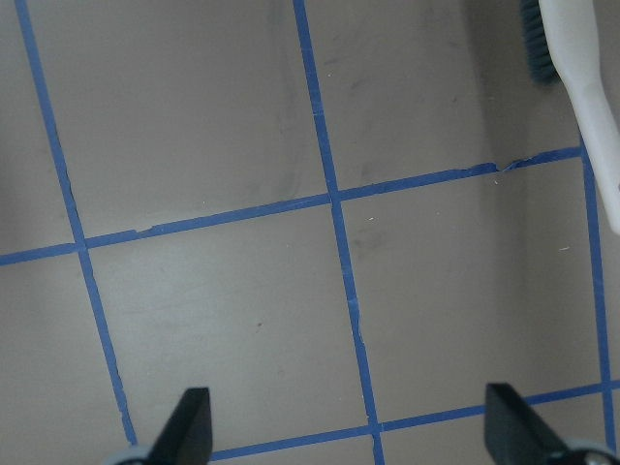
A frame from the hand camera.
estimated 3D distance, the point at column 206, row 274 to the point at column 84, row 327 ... 13 centimeters
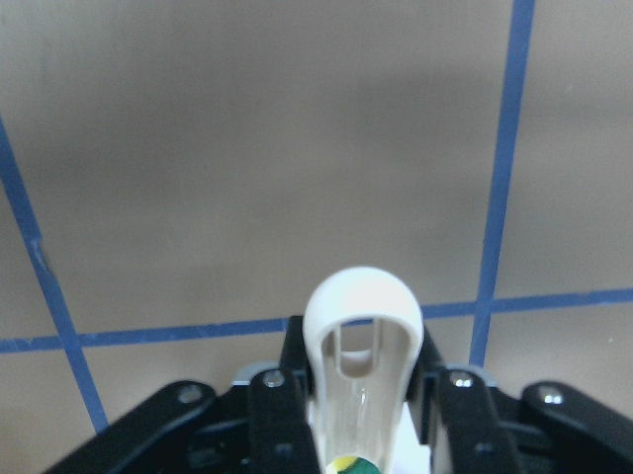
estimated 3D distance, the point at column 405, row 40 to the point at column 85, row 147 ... 16 centimeters
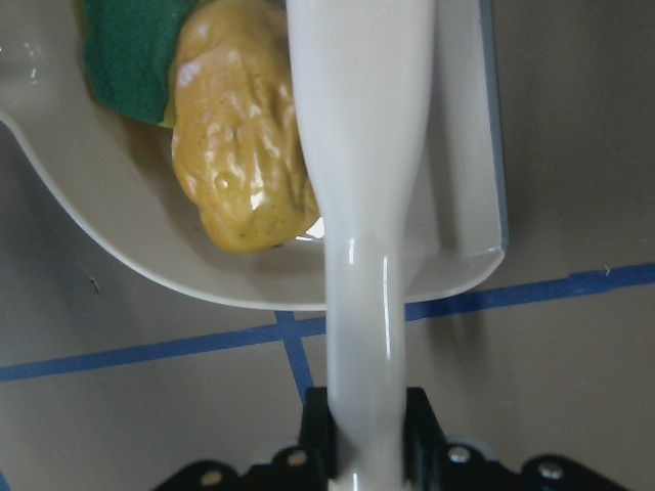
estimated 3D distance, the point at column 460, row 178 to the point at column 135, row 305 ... 19 centimeters
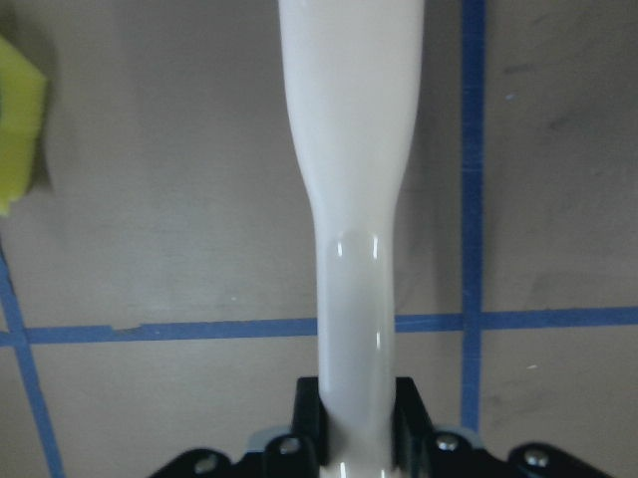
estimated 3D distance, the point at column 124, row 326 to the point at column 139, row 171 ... 9 centimeters
